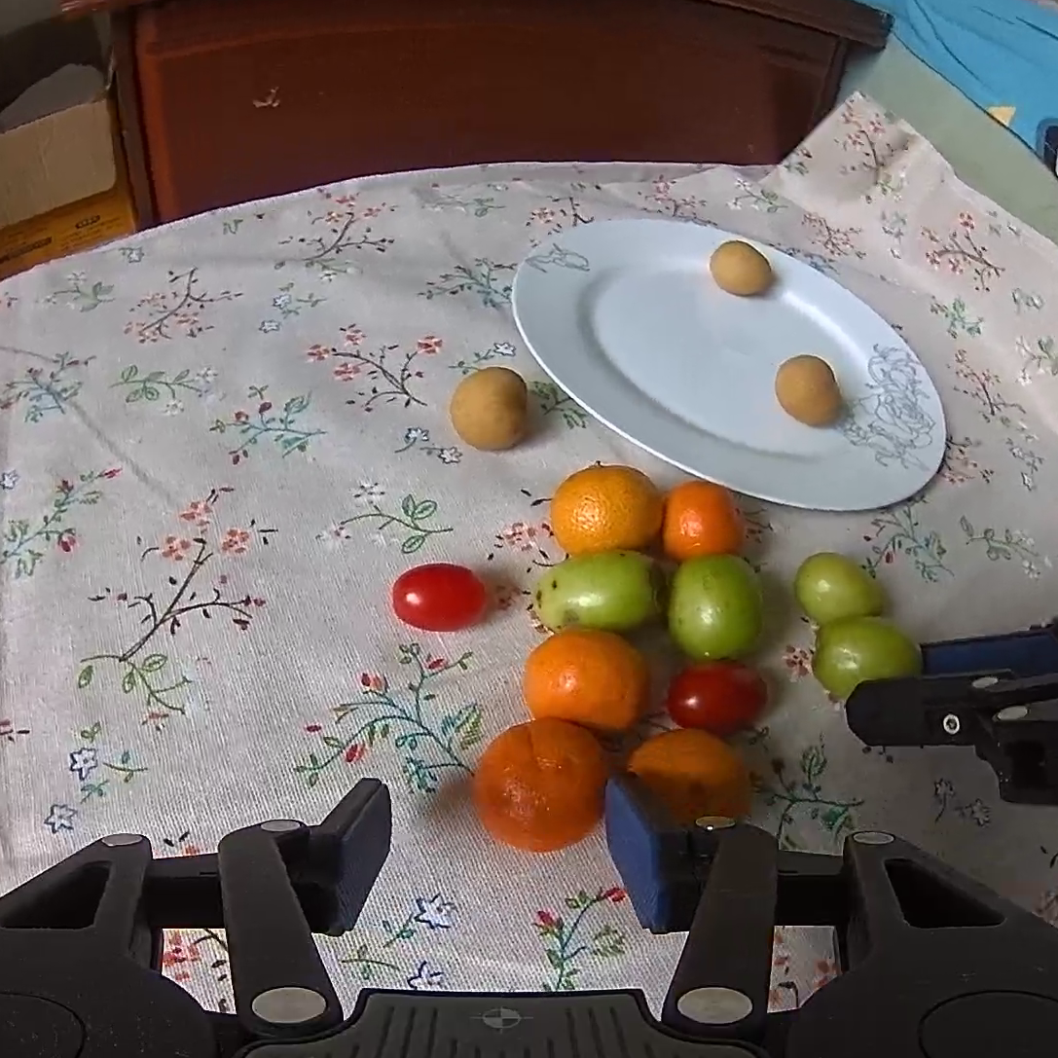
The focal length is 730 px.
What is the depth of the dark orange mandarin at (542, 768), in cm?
17.4
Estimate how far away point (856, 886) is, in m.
0.08
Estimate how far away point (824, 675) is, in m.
0.20
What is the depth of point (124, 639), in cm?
19.5
